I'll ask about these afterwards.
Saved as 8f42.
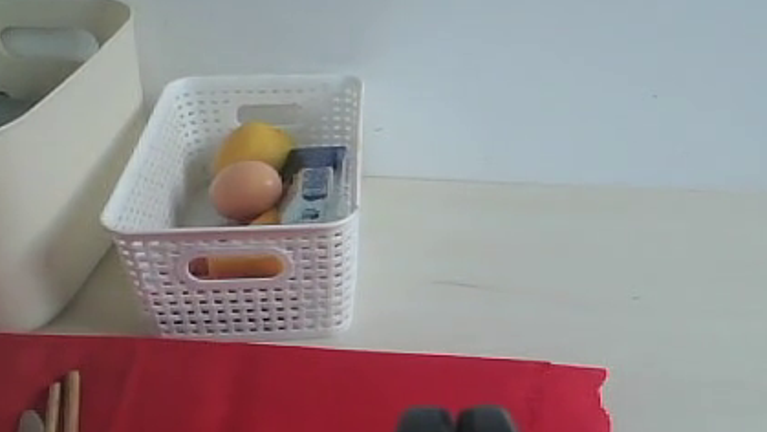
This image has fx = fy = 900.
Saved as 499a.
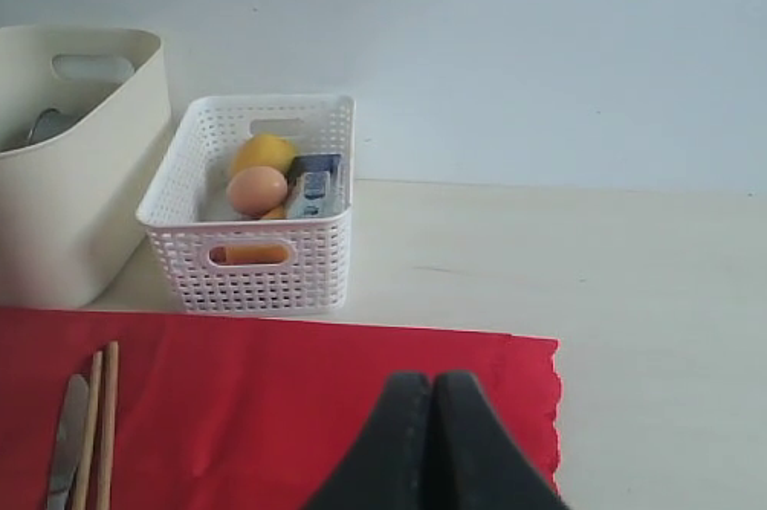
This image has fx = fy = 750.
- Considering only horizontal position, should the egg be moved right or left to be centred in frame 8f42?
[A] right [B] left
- A
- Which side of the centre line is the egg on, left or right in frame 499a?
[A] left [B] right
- A
